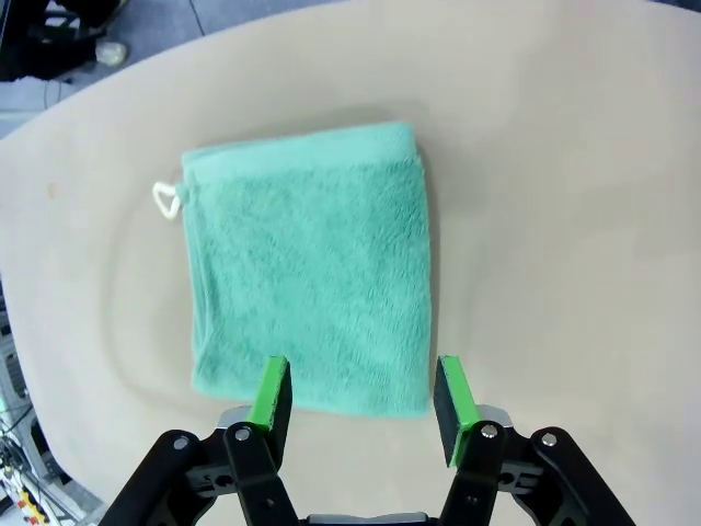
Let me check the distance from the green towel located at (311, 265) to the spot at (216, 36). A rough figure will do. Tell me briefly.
Estimated: 19 cm.
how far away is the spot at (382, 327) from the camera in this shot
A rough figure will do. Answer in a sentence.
Its depth is about 24 cm.
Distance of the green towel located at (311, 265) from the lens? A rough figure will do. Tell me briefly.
25 cm from the camera.
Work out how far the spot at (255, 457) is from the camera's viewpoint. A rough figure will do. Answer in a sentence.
The camera is 9 cm from the spot at (255, 457).
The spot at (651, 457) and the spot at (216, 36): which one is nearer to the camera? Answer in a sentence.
The spot at (651, 457) is closer.
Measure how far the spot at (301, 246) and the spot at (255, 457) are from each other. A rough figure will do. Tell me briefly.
Roughly 17 cm.
